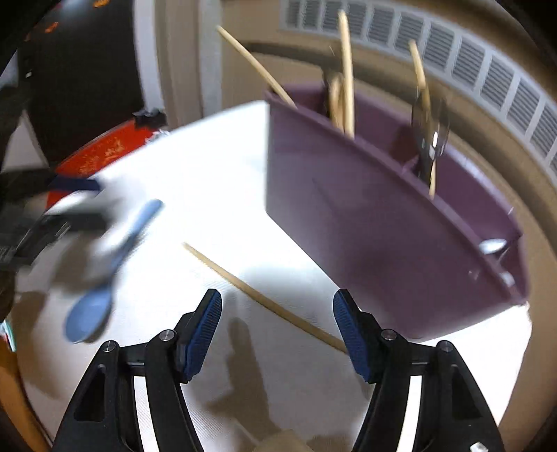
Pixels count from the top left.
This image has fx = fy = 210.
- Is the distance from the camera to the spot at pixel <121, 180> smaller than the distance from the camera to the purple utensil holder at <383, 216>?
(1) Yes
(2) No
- 2
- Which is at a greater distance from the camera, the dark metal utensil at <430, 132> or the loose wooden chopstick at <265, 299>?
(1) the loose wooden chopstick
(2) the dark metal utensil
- 1
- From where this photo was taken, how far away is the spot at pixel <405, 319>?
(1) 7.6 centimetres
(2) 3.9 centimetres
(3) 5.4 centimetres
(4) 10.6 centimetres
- 4
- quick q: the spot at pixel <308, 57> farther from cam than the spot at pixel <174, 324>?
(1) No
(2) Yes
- 2
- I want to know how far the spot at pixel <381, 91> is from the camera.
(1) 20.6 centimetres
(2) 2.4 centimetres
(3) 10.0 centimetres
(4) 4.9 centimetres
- 1
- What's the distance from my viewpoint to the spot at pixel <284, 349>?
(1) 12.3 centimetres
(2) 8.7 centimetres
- 1
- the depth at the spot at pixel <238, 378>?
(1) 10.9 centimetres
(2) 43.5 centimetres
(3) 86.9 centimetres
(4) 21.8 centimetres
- 1
